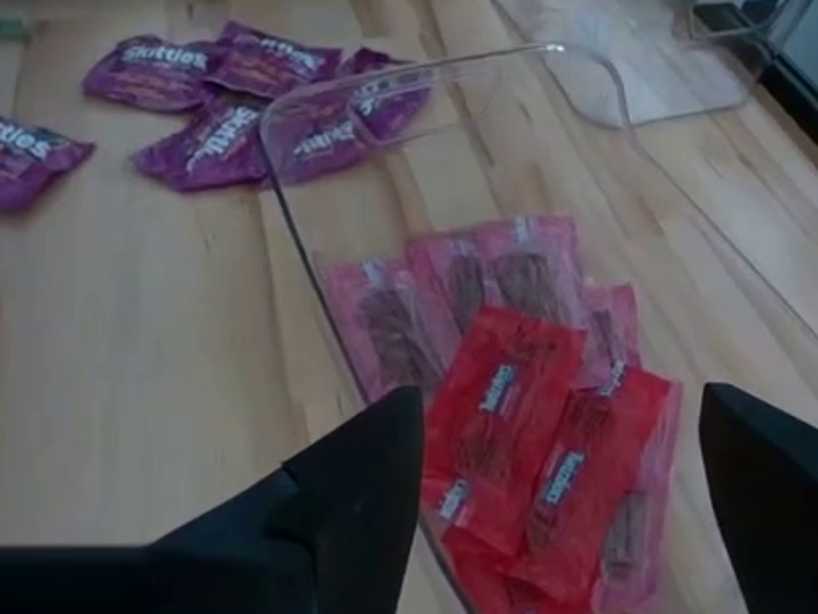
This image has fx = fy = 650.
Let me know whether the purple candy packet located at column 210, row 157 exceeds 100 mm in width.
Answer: No
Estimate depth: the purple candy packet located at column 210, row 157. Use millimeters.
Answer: 383 mm
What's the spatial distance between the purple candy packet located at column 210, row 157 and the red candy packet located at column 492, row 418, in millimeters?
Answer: 238 mm
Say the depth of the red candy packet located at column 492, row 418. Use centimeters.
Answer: 28.2 cm
